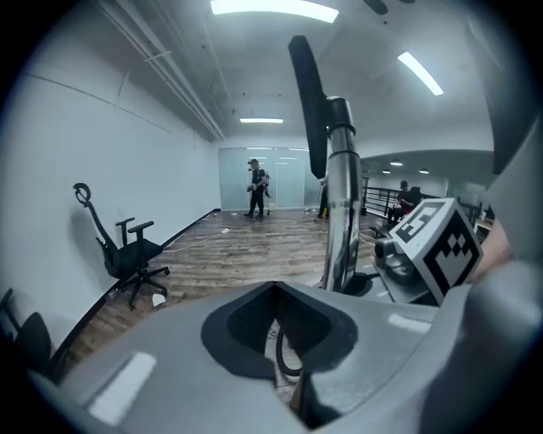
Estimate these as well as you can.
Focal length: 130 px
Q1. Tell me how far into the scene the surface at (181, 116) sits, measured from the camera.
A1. 7.0ft

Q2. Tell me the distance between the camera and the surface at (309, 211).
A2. 15.2ft

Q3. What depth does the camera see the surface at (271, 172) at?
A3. 15.9ft

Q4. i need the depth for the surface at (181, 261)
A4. 5.1ft

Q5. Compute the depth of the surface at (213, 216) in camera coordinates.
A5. 13.1ft

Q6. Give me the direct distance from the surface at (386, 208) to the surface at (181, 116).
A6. 21.5ft

